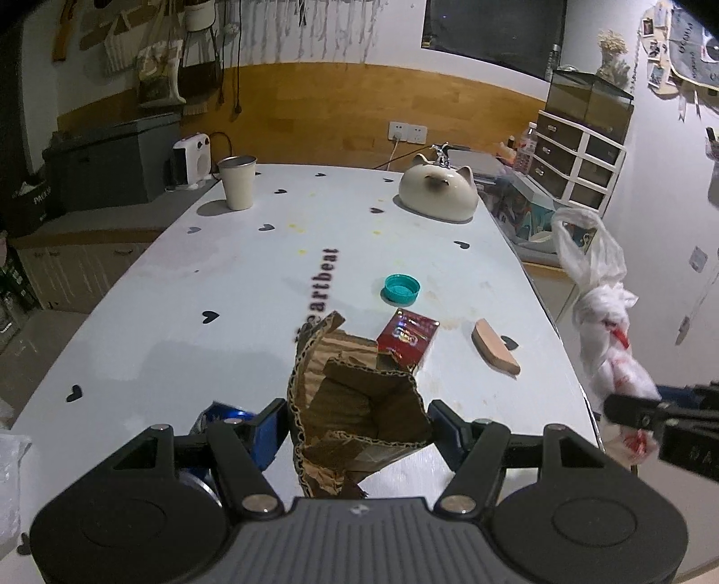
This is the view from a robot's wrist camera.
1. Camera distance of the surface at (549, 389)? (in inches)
14.0 inches, roughly.
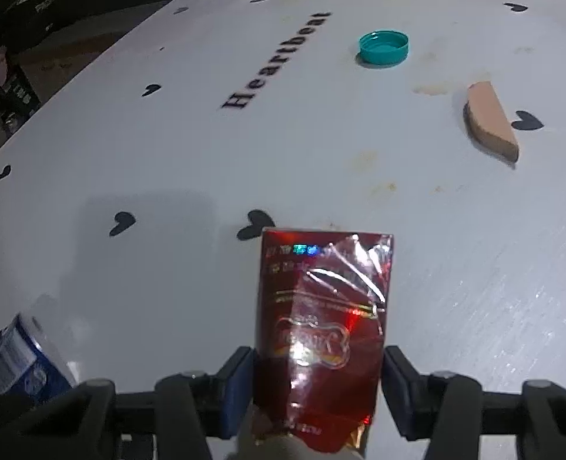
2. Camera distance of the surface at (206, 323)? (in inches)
9.9 inches, roughly.
